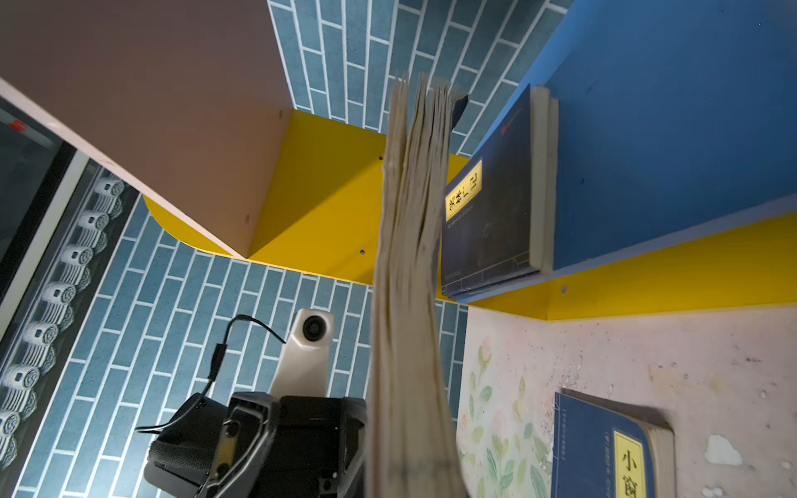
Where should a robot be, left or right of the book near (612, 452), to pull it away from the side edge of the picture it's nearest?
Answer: left
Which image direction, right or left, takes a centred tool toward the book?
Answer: right
